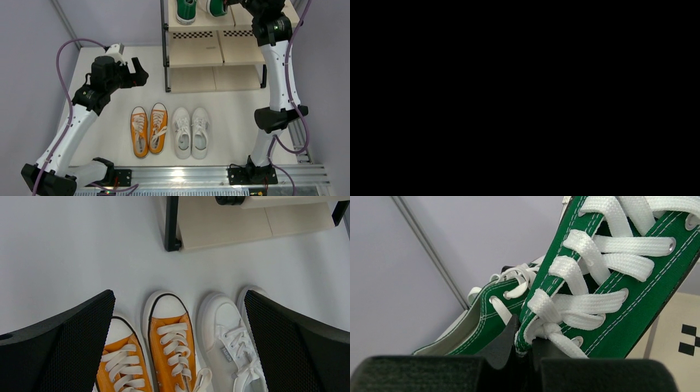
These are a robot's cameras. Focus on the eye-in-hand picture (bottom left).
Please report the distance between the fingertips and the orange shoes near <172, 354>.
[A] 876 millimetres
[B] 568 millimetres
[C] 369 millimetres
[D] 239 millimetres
[D]
